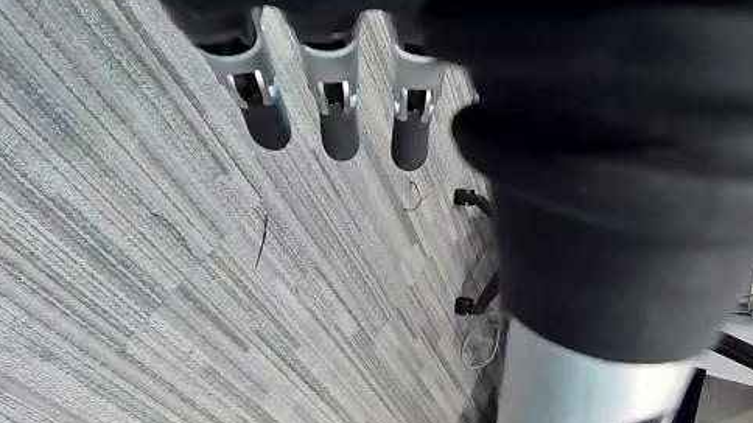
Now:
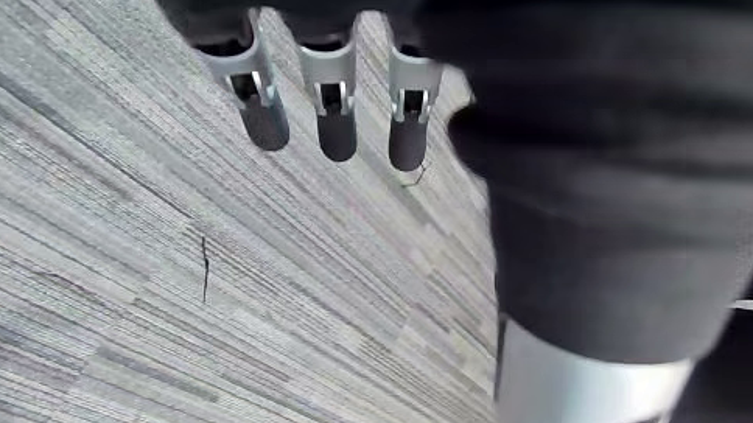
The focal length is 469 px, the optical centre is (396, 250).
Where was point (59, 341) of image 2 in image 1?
[155, 272]
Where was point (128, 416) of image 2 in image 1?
[185, 347]
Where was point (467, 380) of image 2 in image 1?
[422, 384]
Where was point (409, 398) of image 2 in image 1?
[379, 389]
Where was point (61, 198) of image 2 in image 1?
[183, 161]
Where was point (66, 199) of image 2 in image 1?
[186, 162]
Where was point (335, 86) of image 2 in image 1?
on the gripper
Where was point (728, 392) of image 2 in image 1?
hidden
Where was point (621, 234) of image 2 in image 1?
on the gripper
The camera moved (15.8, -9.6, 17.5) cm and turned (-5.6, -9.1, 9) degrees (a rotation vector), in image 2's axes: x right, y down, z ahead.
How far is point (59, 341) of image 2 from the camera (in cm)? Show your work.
In image 1: (155, 272)
Lens distortion: small
Without the rotation = (155, 272) rotated by (5.6, 9.1, -9) degrees = (245, 256)
Shift in x = 245 - 59 = 186 px
Pixels from centre = 245 - 396 = -151 px
Depth = (focal length × move right - pixels from centre × move ahead) / shift = (469 × 15.8 - (-151) × 17.5) / 186 = (7410.2 - (-2642.5)) / 186 = 10052.7 / 186 = 54.0 cm
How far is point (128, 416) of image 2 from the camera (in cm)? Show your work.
In image 1: (185, 347)
Lens distortion: small
Without the rotation = (185, 347) rotated by (5.6, 9.1, -9) degrees = (285, 320)
Shift in x = 285 - 128 = 157 px
Pixels from centre = 285 - 396 = -111 px
Depth = (focal length × move right - pixels from centre × move ahead) / shift = (469 × 15.8 - (-111) × 17.5) / 157 = (7410.2 - (-1942.5)) / 157 = 9352.7 / 157 = 59.6 cm
